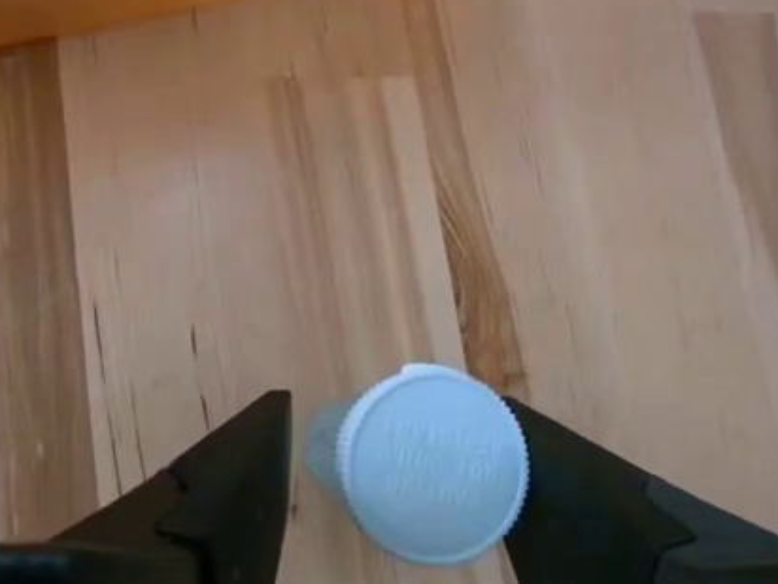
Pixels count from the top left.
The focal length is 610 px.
Check whether the width of the bottle is under 0.06m. yep
